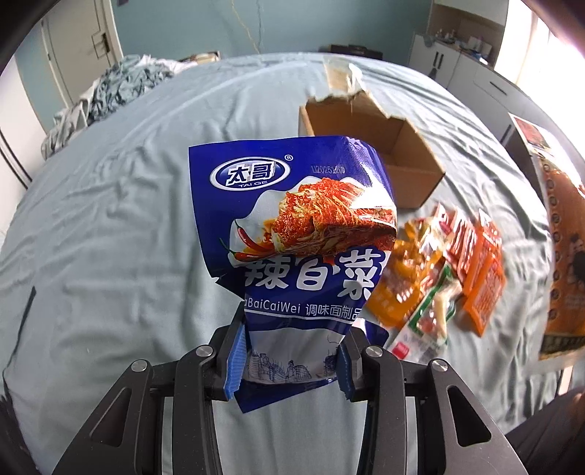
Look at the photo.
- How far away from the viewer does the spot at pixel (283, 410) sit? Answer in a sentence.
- The spot at pixel (283, 410) sits about 17.3 cm away.
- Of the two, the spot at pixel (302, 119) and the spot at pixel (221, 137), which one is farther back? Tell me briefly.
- Probably the spot at pixel (221, 137).
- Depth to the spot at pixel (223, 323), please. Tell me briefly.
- About 21.2 cm from the camera.
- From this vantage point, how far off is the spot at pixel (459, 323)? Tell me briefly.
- About 21.8 cm from the camera.
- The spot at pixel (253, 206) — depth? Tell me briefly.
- About 7.5 cm from the camera.
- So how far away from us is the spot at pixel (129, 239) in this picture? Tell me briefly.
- Looks like 25.7 cm.
